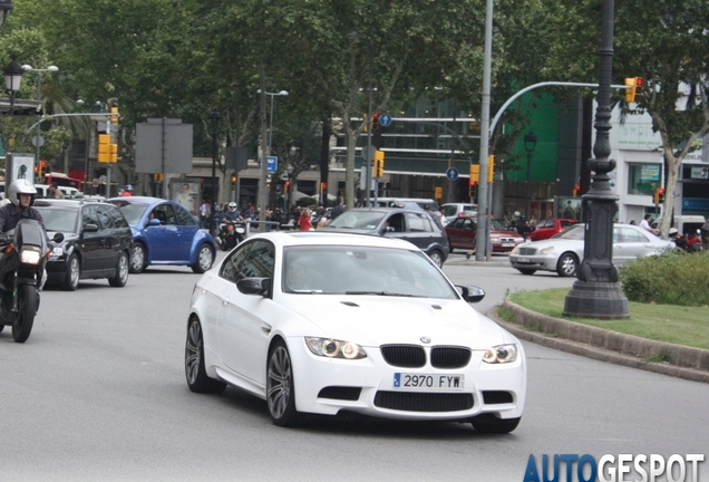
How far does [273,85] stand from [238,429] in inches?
2758

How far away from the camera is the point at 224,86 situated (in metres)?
63.6

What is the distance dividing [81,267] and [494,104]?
51630 mm

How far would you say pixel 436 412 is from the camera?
934cm

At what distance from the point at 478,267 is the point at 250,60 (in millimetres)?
20479

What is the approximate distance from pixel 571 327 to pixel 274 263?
805 cm

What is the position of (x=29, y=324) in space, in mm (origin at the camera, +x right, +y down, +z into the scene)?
(-3497, 894, 15258)

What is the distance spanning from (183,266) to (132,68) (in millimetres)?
47909

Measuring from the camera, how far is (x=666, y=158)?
5800 cm

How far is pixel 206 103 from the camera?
76812mm

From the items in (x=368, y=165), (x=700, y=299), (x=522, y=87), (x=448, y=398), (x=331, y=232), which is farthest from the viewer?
(x=522, y=87)

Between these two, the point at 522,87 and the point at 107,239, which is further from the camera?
the point at 522,87

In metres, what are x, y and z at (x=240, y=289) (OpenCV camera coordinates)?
(-0.84, 0.36, 10.45)

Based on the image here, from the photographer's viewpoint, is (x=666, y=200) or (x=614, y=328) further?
(x=666, y=200)

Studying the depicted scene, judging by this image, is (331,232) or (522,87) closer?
(331,232)

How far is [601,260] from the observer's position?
1884 centimetres

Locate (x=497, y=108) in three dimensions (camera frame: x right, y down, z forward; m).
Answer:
(7.58, -6.99, 75.00)

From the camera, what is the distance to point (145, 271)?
3241 cm

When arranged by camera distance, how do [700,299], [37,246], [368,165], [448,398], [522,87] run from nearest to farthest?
[448,398] → [37,246] → [700,299] → [368,165] → [522,87]

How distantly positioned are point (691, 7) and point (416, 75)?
11.7 m

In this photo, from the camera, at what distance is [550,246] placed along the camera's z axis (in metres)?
36.8

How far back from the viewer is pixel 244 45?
2272 inches

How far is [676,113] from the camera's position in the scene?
56.6m
